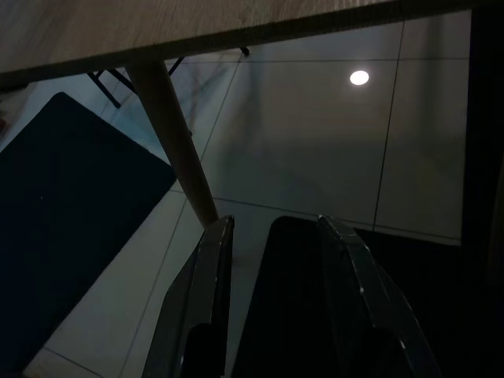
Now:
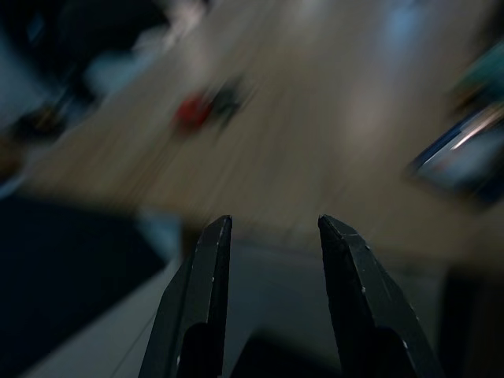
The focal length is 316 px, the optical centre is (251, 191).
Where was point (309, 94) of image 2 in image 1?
out of view
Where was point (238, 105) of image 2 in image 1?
out of view
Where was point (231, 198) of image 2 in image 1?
out of view
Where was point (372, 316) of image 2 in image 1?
on the gripper
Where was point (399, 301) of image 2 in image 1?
on the gripper
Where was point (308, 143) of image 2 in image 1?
out of view
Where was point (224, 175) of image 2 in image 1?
out of view
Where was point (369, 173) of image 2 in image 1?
out of view
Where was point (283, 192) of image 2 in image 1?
out of view
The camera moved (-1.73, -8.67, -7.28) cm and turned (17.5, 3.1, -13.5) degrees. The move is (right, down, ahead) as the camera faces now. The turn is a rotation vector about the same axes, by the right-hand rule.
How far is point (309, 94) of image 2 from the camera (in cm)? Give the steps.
Match in image 1: out of view, so can't triangulate
Estimated depth ≈ 39.4 cm
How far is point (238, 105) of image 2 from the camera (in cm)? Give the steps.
Match in image 1: out of view, so can't triangulate
Estimated depth ≈ 39.4 cm
